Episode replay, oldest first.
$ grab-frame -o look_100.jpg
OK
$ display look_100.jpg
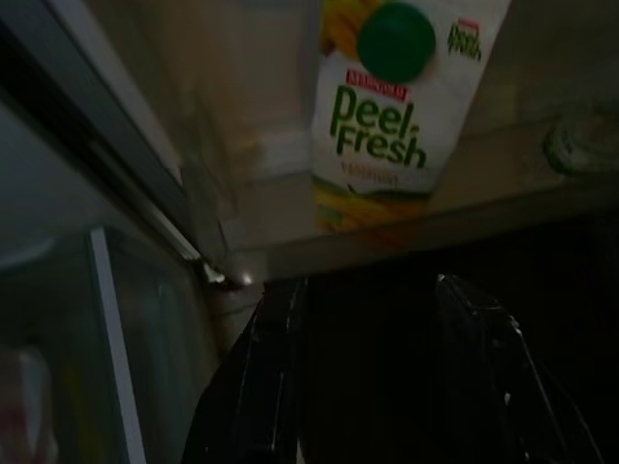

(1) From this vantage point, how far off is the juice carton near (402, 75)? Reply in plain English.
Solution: The juice carton near (402, 75) appears at a camera distance of 22.5 centimeters.
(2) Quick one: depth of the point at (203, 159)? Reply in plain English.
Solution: In camera coordinates, the point at (203, 159) has a depth of 36.1 centimeters.
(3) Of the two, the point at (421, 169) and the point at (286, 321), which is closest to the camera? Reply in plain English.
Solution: Measured from the camera, the closer of the point at (421, 169) and the point at (286, 321) is the point at (286, 321).
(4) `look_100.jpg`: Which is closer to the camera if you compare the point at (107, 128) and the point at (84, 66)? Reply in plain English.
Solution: Looking at the point at (107, 128) and the point at (84, 66), the camera sits closer to the point at (84, 66).
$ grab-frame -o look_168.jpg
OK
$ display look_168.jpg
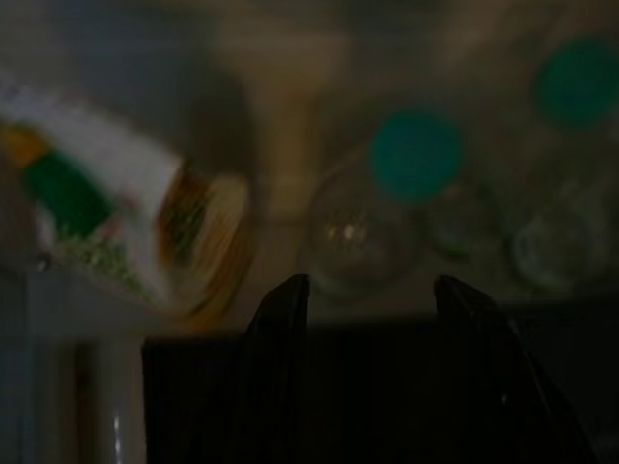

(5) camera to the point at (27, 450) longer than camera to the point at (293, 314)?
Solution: yes
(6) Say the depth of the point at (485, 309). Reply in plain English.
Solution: By my estimate, the point at (485, 309) is 9.2 centimeters from the camera.
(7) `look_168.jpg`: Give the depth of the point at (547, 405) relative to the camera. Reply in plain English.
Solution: The depth of the point at (547, 405) is 7.2 centimeters.
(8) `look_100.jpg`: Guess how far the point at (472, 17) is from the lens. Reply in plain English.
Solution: From the lens, the point at (472, 17) is about 20.5 centimeters away.
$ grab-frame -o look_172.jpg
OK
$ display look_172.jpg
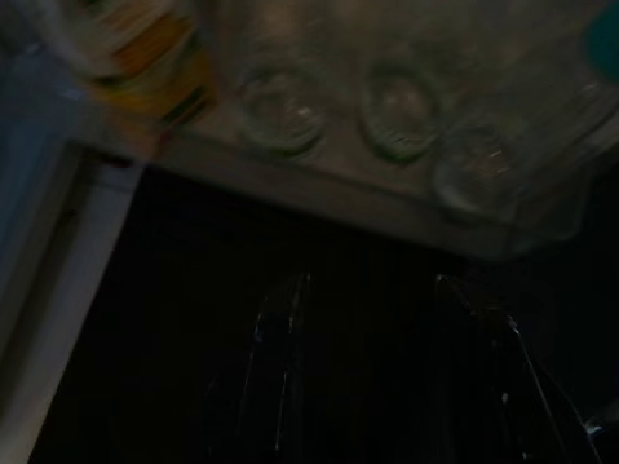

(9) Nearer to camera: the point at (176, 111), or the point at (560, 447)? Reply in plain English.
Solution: Between the point at (176, 111) and the point at (560, 447), the one closer to the camera is the point at (560, 447).
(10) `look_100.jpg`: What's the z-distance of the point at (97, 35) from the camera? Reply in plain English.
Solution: From where the picture was taken, the point at (97, 35) is about 23.7 centimeters away.
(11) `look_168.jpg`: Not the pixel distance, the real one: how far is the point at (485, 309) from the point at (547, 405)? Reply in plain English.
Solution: Straight-line distance, the point at (485, 309) to the point at (547, 405): 2.2 centimeters.
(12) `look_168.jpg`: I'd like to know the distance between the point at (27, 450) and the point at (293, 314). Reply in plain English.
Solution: The point at (293, 314) lies at a distance from the point at (27, 450) of about 33.5 centimeters.
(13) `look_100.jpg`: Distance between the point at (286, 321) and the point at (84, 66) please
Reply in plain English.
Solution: The distance separating the point at (286, 321) and the point at (84, 66) is roughly 21.7 centimeters.
